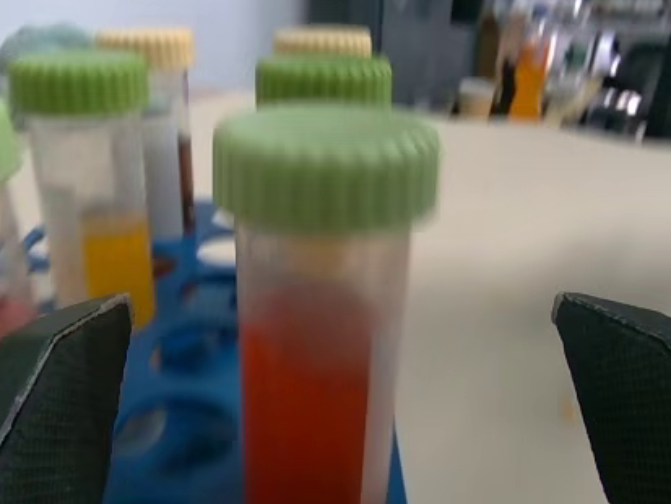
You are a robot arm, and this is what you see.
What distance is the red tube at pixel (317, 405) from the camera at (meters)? Its depth is about 0.101 m.
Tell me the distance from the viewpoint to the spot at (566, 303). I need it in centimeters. Roughly 10.2 cm from the viewpoint.
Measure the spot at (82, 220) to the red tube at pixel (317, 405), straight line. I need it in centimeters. Just about 9.8 cm.
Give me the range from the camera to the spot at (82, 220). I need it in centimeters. Its depth is about 16.6 cm.
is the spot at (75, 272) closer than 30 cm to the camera Yep.
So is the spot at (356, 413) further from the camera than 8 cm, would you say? Yep.
